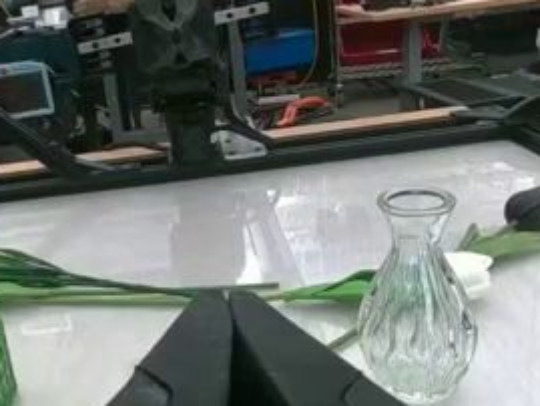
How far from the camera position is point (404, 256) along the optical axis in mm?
348

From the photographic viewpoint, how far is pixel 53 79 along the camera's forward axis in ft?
8.560

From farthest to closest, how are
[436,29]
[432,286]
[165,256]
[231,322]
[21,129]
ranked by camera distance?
[436,29] > [21,129] > [165,256] > [432,286] > [231,322]

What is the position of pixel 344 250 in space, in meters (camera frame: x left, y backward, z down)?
(-0.058, -0.548, 0.039)

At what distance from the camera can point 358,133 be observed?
827mm

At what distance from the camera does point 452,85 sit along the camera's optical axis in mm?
2616

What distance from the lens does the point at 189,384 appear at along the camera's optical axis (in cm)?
7.0

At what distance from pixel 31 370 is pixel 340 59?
3680 millimetres

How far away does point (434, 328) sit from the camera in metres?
0.346

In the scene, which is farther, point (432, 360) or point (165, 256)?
point (165, 256)

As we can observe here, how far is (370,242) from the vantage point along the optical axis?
56.2 centimetres

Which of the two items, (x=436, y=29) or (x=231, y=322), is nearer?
(x=231, y=322)

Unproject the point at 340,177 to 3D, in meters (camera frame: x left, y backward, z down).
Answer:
(-0.072, -0.719, -0.027)

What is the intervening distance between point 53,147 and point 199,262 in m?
0.291

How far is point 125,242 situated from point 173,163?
179mm

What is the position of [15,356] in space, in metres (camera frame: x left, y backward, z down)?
(0.175, -0.424, 0.106)

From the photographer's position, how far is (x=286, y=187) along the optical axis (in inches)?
27.49

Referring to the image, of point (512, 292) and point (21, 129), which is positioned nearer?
point (512, 292)

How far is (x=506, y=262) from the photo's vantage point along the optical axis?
512 millimetres

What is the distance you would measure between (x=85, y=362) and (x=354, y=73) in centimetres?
364.6

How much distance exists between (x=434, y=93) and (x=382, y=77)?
1.494m

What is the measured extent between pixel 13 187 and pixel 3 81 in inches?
78.81

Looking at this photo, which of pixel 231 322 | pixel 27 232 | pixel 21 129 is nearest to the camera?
pixel 231 322
